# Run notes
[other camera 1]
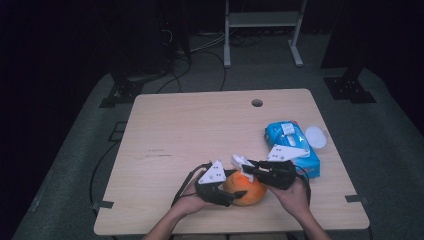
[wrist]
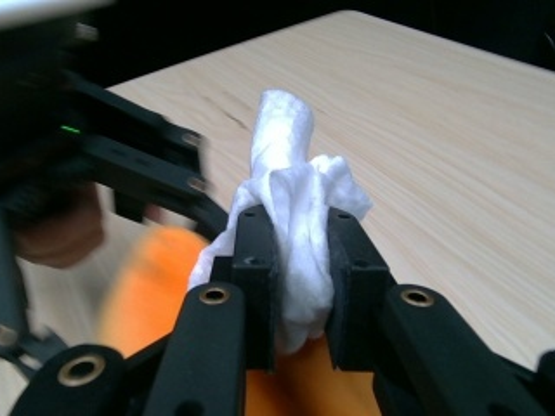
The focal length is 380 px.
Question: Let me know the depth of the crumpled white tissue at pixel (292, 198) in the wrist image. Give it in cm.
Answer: 9.5

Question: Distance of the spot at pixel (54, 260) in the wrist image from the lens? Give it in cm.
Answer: 17.3

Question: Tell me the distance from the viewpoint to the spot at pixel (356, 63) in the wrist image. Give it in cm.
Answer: 49.0

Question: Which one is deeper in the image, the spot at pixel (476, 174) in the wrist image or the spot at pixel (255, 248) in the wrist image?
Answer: spot at pixel (476, 174) in the wrist image

